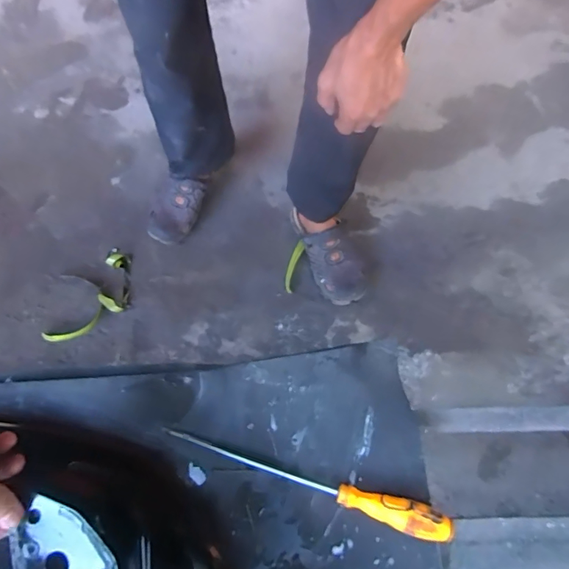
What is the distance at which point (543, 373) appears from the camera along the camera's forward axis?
0.88 meters

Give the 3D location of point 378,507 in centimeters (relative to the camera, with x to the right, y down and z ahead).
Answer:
(8.9, 21.3, 42.5)

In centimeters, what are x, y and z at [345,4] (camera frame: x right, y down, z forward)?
(7.1, -32.3, 51.3)

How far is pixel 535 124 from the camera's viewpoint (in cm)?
115.4

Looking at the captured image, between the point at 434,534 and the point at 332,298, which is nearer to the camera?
the point at 434,534

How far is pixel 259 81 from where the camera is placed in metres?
1.16

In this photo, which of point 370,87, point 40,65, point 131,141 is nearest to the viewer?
point 370,87

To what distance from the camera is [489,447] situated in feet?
2.69

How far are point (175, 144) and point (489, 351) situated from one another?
2.418 ft

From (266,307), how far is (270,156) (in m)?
0.39

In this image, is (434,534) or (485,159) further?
(485,159)

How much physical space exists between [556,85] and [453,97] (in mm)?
285

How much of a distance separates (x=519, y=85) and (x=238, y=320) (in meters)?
1.01

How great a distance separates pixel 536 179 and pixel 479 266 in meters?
0.32

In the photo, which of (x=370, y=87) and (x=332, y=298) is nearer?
(x=370, y=87)

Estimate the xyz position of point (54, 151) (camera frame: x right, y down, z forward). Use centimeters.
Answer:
(-54.6, -31.7, 105.7)

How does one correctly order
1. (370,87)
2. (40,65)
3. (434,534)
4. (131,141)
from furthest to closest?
(40,65) → (131,141) → (370,87) → (434,534)

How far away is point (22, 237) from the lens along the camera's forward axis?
966 millimetres

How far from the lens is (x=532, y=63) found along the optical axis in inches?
49.27

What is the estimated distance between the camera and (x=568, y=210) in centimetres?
105.2

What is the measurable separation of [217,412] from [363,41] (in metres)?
0.45

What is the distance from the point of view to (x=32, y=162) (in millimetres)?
1045

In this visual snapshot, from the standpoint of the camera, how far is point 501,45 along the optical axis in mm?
1267
